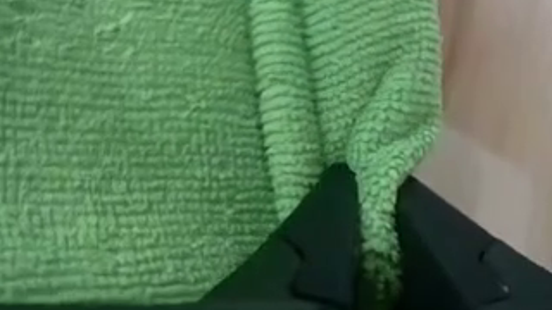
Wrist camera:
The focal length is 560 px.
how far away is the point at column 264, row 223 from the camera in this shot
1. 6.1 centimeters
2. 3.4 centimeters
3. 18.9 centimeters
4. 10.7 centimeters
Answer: 4
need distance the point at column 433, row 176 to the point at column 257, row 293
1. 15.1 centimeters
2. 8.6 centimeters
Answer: 2
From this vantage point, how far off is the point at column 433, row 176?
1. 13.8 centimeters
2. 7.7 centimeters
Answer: 1
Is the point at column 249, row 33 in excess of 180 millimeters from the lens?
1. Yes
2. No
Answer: 2
